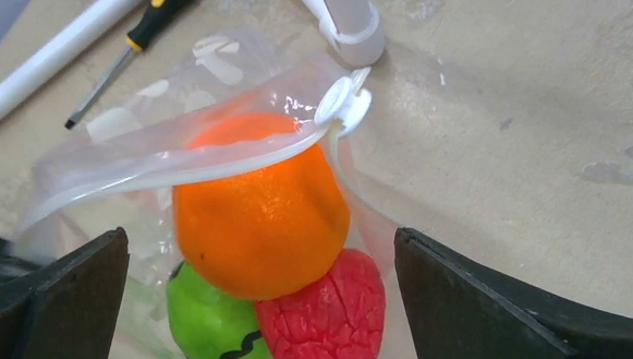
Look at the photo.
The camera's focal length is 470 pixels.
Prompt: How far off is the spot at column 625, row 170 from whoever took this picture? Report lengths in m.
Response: 0.304

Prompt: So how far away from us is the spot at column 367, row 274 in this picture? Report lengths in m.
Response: 0.228

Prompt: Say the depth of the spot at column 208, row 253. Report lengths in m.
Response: 0.180

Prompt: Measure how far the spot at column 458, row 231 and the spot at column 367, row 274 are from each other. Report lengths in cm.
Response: 11.4

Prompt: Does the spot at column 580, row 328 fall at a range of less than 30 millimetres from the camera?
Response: No.

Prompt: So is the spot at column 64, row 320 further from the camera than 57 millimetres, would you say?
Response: Yes.

